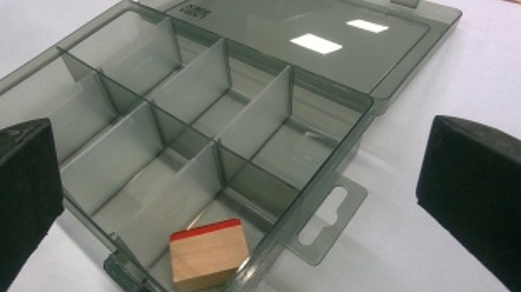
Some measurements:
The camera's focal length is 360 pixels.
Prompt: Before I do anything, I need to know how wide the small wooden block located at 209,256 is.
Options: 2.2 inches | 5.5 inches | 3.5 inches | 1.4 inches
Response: 1.4 inches

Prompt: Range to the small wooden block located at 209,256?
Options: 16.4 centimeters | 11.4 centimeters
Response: 16.4 centimeters

